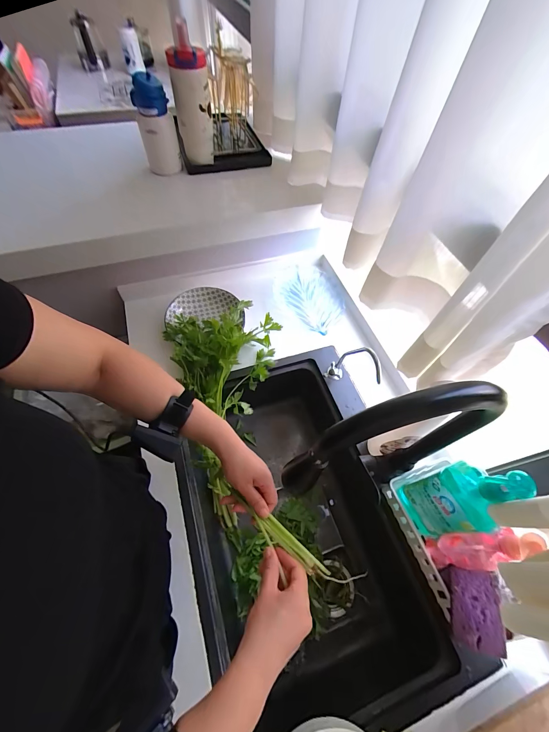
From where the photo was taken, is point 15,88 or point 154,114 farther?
point 15,88

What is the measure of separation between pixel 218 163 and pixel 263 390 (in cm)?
61.8

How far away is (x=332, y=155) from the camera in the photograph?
27.49 inches

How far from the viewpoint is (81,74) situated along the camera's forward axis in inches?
51.09

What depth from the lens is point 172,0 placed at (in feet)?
3.960

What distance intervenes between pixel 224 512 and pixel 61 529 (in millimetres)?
429

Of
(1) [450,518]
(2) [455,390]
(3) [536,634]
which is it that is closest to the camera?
(2) [455,390]

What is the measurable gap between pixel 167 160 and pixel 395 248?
621 millimetres

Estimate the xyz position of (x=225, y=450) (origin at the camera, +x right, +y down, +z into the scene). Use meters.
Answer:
(-0.075, 0.129, 0.451)

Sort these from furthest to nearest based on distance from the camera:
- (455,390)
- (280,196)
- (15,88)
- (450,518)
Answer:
(15,88), (280,196), (450,518), (455,390)

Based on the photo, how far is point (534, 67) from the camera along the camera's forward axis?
0.287m

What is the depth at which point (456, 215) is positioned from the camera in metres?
0.412

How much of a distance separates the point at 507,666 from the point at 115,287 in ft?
3.666

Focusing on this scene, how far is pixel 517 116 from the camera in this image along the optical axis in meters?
0.320

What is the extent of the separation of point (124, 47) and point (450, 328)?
1678 millimetres

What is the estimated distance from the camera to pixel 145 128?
66.5 cm

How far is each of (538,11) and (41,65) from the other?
166.7cm

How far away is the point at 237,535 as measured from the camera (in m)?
0.721

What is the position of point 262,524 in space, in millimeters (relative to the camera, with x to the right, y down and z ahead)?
(-19, 246, 454)

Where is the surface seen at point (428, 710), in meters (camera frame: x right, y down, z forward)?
(0.238, 0.532, 0.454)

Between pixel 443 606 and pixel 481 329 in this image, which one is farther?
pixel 443 606

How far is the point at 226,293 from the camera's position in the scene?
804 millimetres

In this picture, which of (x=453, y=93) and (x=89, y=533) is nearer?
(x=453, y=93)
